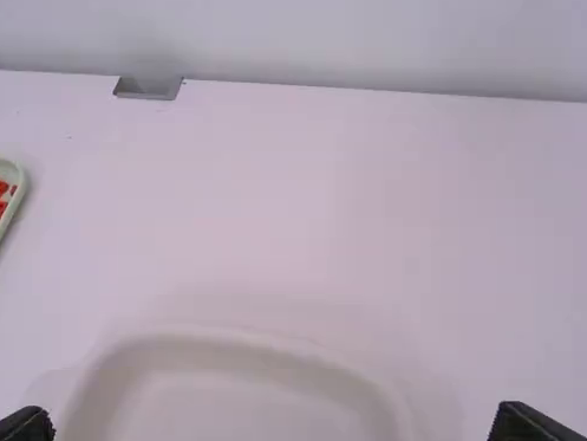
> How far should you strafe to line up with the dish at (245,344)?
left 0.7 in
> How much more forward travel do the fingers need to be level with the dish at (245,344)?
around 6.0 in
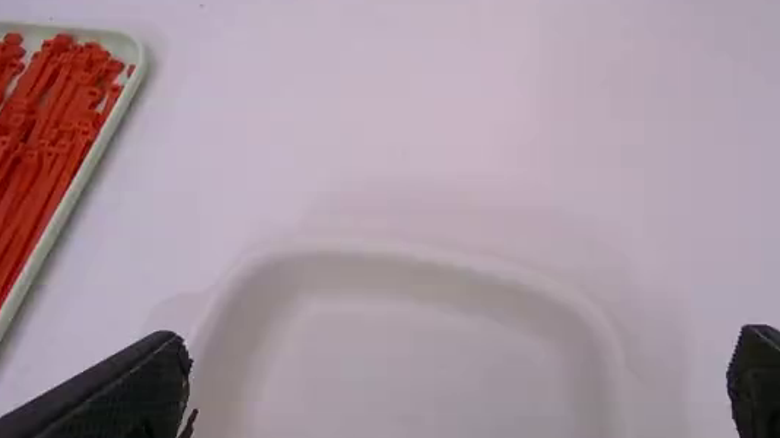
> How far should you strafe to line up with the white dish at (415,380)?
left 0.9 in
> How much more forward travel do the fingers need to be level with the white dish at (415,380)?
around 5.0 in
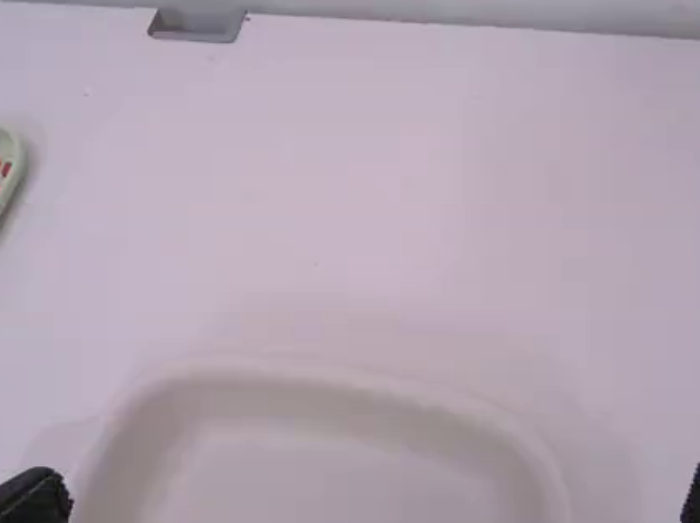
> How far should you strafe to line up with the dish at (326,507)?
left 0.9 in
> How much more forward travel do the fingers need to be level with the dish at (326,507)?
around 5.2 in
